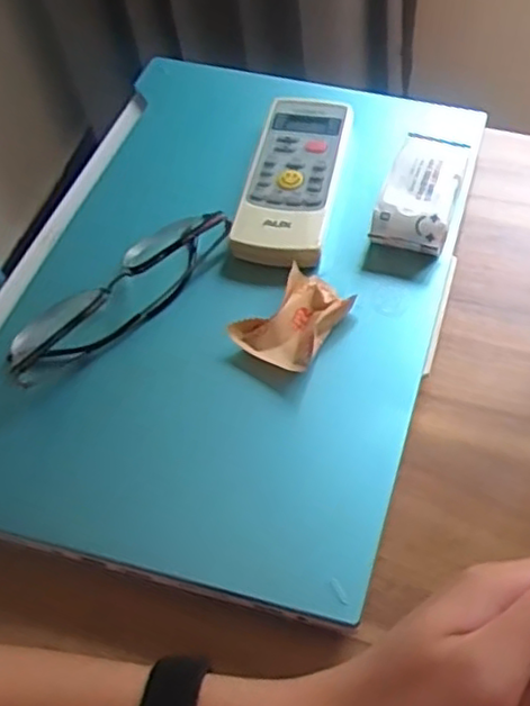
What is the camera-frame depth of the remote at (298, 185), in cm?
45.4
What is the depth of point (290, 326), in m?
0.39
